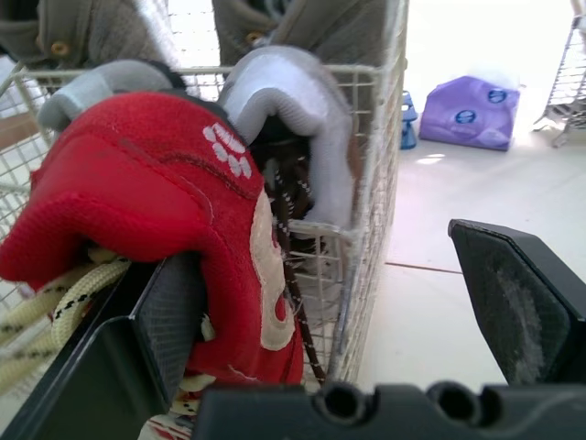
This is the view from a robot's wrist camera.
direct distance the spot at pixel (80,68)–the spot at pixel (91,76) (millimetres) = 75
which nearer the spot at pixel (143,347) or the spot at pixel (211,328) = spot at pixel (143,347)
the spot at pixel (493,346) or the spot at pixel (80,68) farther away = spot at pixel (80,68)
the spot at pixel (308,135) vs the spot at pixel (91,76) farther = spot at pixel (91,76)
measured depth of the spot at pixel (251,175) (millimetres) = 107
